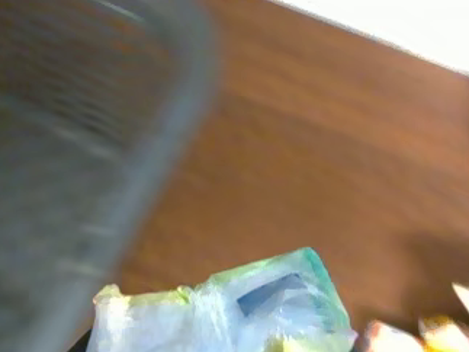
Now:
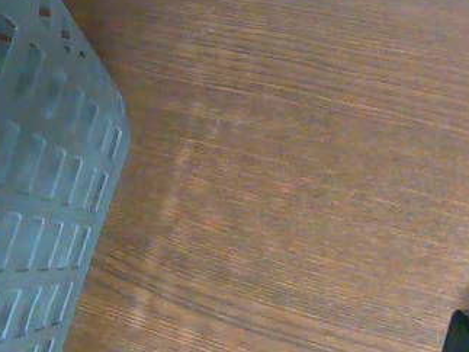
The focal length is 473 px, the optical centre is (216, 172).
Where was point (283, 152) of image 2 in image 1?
[200, 198]
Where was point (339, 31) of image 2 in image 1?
[242, 127]
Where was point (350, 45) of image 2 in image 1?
[248, 138]
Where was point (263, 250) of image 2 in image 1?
[181, 260]
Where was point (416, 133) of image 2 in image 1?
[280, 197]
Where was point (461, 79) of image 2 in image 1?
[308, 169]
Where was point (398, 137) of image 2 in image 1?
[270, 199]
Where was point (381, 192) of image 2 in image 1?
[257, 231]
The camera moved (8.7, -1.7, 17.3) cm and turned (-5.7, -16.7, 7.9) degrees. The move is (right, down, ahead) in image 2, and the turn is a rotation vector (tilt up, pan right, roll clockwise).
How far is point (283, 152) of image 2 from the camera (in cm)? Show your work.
Same point in image 1: (200, 198)
Lens distortion: small
With the camera's turn undone = (200, 198) rotated by (5.7, 16.7, -7.9) degrees = (341, 143)
Parallax in x = 341 − 283 = 58 px
Pixels from centre = 341 − 216 = 125 px
Depth = (focal length × move right − pixels from centre × move ahead) ÷ parallax = (473 × 8.7 − 125 × 17.3) ÷ 58 = (4115.1 − 2162.5) ÷ 58 = 1952.6 ÷ 58 = 33.7 cm
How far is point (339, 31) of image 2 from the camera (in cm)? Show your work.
Same point in image 1: (242, 127)
Lens distortion: small
With the camera's turn undone = (242, 127) rotated by (5.7, 16.7, -7.9) degrees = (377, 61)
Parallax in x = 377 − 339 = 38 px
Pixels from centre = 377 − 216 = 161 px
Depth = (focal length × move right − pixels from centre × move ahead) ÷ parallax = (473 × 8.7 − 161 × 17.3) ÷ 38 = (4115.1 − 2785.3) ÷ 38 = 1329.8 ÷ 38 = 35.0 cm
